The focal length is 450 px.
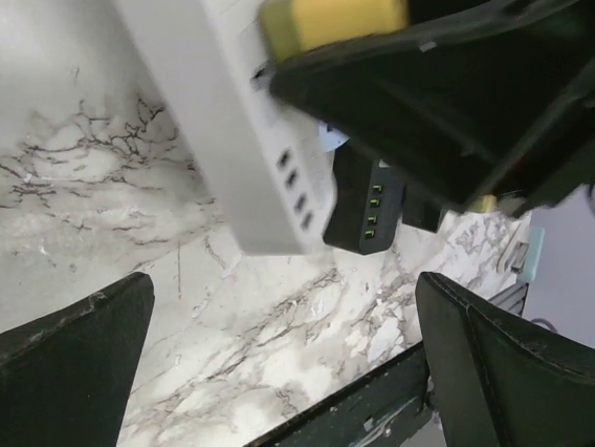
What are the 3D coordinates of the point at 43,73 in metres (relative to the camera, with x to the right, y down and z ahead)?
(-0.092, -0.054, 0.166)

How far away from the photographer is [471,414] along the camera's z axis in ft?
0.337

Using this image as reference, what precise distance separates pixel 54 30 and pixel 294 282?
0.201 metres

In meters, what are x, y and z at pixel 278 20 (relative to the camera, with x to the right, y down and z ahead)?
(-0.006, -0.068, 0.151)

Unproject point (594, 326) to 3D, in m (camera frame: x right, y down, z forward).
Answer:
(0.516, 0.179, 0.767)

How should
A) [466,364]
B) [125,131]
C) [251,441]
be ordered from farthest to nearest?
[251,441] > [125,131] > [466,364]

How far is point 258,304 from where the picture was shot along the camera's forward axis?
287 millimetres

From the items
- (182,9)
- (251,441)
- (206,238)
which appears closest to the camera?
(182,9)

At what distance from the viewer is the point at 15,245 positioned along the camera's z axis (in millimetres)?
173

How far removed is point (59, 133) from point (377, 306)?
30.9cm

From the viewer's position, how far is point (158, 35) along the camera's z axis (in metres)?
0.142

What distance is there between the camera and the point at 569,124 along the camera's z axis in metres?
0.129

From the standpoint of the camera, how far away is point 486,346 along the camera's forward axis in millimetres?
95

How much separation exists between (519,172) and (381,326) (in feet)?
1.004

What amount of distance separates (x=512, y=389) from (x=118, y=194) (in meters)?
0.171

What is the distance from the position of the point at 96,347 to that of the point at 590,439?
0.326ft

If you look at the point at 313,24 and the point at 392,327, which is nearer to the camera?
the point at 313,24

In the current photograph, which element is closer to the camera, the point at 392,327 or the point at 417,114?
the point at 417,114

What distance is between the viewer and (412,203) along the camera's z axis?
367 mm

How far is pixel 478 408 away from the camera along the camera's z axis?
99 mm

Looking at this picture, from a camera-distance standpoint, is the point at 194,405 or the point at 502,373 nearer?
the point at 502,373

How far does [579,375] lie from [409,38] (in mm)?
101

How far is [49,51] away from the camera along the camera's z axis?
16.6 cm
